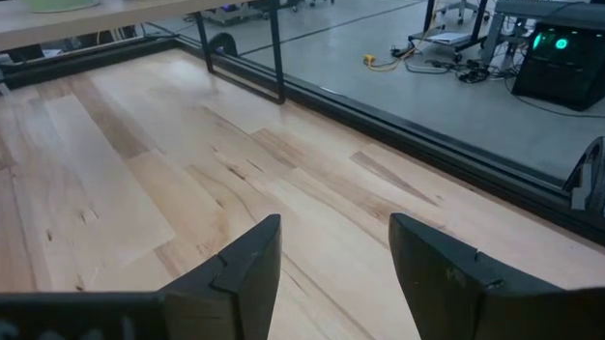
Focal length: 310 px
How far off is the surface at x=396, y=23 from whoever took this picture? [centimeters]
Depth: 383.5 cm.
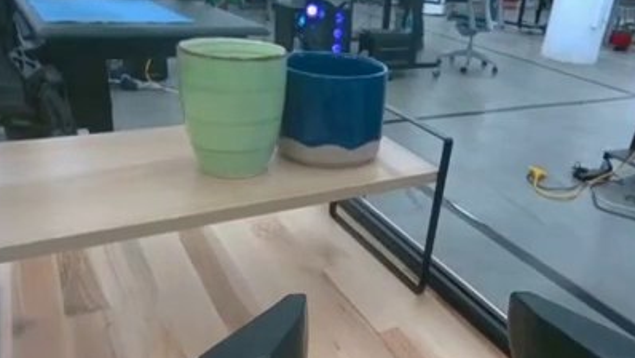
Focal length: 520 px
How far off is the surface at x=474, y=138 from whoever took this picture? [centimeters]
Depth: 360.4 cm.
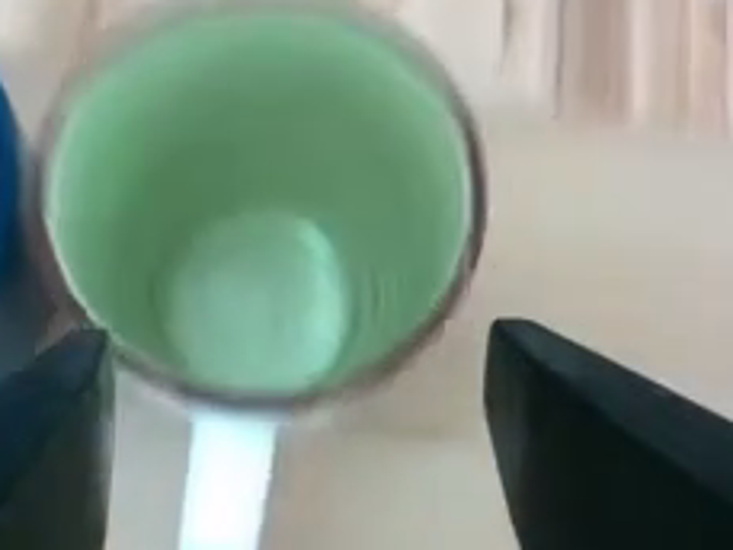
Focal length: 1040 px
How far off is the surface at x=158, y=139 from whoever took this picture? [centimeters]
Depth: 22.6 cm.
